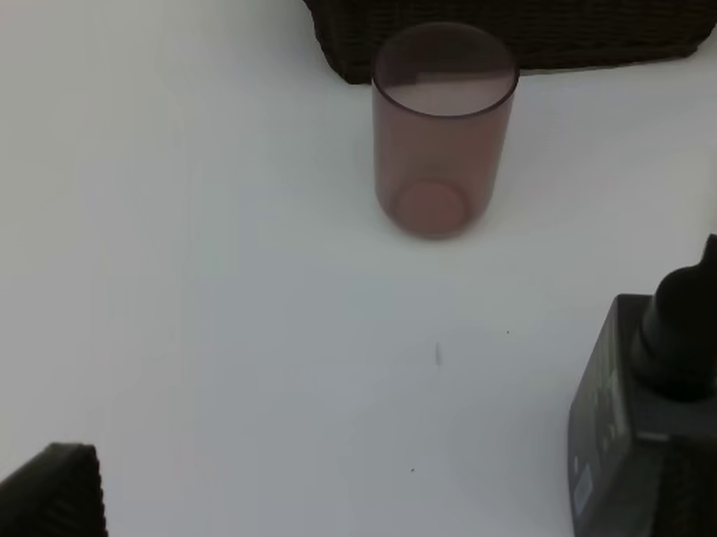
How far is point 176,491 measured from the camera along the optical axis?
35.7cm

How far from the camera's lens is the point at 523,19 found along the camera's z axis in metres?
0.479

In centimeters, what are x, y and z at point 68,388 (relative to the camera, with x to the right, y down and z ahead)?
(-13.1, 5.4, 38.8)

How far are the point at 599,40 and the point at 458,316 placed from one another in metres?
0.202

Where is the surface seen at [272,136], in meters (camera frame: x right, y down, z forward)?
(-0.050, -0.076, 0.491)

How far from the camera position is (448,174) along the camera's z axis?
39.4cm

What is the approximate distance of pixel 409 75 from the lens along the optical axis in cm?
39.1

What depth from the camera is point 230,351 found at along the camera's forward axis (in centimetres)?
40.0

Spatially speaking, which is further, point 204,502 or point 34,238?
point 34,238

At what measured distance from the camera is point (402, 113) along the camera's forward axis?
371mm

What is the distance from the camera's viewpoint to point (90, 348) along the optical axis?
401 mm

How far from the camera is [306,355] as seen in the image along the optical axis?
0.398 m

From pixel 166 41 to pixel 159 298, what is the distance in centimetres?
20.6

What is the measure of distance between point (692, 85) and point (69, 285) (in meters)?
0.374

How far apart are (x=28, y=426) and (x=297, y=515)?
0.126 m

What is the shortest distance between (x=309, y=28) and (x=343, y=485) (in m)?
0.316

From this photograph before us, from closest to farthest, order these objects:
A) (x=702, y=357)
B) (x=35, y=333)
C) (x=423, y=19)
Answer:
(x=702, y=357), (x=35, y=333), (x=423, y=19)

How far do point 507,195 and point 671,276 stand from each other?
0.674ft

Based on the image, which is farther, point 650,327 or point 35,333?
point 35,333

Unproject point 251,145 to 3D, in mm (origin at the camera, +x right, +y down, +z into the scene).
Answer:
(-61, -70, 486)

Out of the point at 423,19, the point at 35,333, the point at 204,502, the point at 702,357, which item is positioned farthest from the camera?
the point at 423,19

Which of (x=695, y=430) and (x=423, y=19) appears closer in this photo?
(x=695, y=430)

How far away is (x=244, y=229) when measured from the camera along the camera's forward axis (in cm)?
44.7
